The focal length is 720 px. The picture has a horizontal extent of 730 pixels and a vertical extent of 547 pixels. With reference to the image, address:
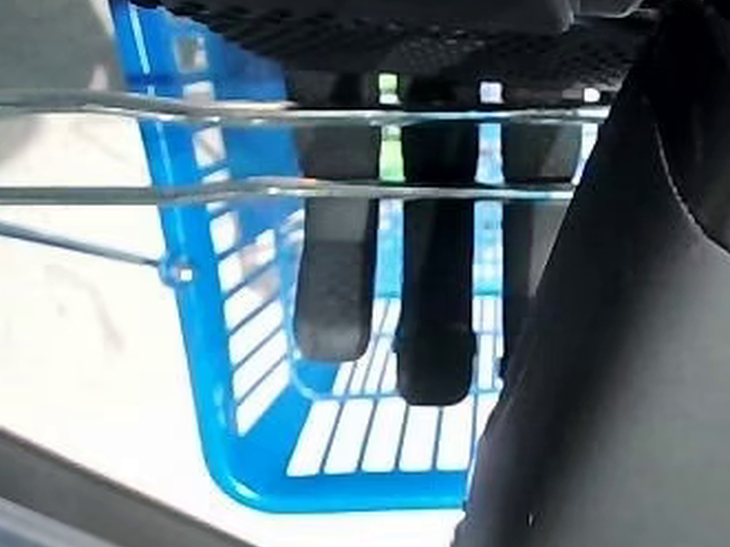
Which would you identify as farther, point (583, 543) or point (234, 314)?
point (234, 314)

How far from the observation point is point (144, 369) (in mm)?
730

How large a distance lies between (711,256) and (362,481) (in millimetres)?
325

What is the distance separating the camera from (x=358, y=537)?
0.849 m

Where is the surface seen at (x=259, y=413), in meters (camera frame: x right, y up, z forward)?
(-0.050, -0.069, 0.370)

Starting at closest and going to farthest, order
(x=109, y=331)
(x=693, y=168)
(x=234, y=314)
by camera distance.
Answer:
(x=693, y=168) → (x=234, y=314) → (x=109, y=331)

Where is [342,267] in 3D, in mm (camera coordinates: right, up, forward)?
(-4, 1, 160)

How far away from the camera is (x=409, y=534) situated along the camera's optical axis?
0.855 m

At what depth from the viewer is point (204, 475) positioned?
31.10 inches

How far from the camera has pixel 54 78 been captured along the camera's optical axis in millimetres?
616

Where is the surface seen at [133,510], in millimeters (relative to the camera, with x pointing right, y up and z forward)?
(-220, -232, 766)

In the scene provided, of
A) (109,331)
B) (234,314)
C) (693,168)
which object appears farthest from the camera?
(109,331)

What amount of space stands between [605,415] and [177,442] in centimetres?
74.9

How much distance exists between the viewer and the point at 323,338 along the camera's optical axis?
0.166 metres

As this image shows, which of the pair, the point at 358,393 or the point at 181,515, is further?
the point at 181,515

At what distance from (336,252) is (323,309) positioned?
0.045 feet

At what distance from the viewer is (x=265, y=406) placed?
0.375 m

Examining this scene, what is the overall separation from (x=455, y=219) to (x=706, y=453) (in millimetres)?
100

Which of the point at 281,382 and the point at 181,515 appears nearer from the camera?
the point at 281,382

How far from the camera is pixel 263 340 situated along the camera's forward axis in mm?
365

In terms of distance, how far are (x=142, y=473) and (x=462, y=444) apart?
0.498 m

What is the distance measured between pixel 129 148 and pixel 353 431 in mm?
367

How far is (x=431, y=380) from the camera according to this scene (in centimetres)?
16.6
